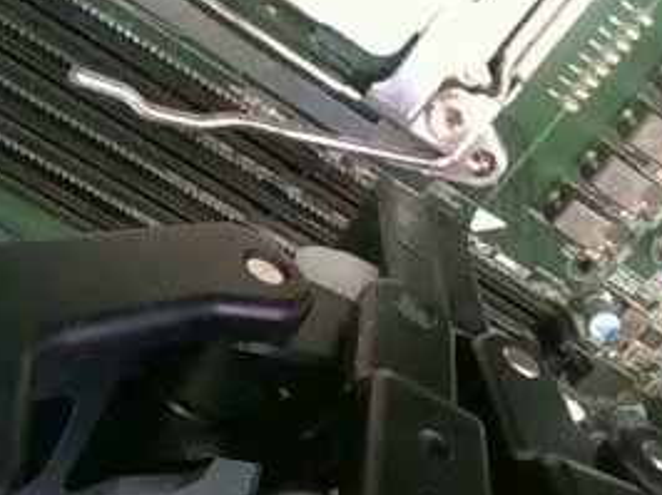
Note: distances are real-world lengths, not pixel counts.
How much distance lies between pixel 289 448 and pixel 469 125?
0.087 meters

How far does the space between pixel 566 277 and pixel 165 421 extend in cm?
11.8

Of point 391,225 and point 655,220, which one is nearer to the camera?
point 391,225

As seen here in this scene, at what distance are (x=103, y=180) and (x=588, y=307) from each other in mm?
101

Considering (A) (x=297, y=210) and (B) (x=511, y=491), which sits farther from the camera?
(A) (x=297, y=210)

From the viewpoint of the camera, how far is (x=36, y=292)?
0.090 meters

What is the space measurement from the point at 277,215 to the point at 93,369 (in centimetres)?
10.2

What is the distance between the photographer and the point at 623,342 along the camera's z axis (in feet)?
0.692

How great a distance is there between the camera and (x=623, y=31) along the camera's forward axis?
17.8 cm

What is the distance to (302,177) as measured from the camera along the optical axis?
18.8cm

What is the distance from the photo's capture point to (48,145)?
183mm

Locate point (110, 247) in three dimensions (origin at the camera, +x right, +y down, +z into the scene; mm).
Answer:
(-23, 0, 102)

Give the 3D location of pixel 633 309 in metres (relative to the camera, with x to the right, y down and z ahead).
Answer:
(0.063, 0.013, 0.205)

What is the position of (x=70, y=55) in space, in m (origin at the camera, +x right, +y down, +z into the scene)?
(-0.046, -0.034, 0.176)

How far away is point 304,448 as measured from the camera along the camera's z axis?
110mm

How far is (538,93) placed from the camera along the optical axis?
18.3 cm

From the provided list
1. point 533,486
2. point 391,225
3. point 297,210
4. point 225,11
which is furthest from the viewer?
point 297,210

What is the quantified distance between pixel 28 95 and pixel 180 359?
9.4 centimetres

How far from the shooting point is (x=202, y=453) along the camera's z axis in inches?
4.29

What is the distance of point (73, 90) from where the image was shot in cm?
17.9

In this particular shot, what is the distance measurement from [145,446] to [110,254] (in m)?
0.022

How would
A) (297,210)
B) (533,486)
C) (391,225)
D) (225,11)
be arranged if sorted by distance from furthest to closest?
(297,210) > (225,11) > (391,225) > (533,486)
